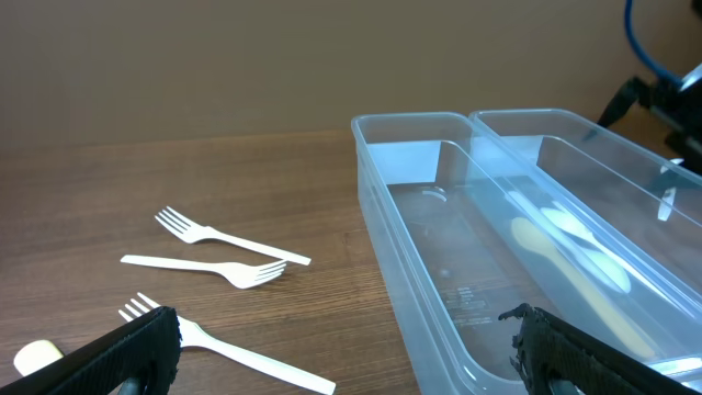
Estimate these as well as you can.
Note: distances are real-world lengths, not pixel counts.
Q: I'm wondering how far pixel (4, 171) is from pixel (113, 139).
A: roughly 134 mm
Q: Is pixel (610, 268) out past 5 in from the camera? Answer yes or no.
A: yes
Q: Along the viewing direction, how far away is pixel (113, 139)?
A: roughly 551 mm
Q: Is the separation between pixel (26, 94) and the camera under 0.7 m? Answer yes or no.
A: yes
